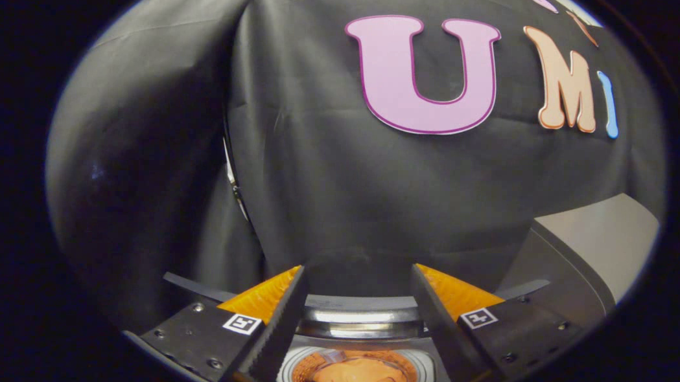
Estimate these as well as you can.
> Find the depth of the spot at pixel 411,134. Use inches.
12.2 in
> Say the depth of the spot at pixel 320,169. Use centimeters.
34.9 cm
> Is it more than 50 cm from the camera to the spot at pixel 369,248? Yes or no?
no
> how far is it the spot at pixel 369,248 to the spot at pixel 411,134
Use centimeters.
24.5 cm
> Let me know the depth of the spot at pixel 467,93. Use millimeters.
255 mm
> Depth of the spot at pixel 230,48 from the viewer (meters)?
0.238 m
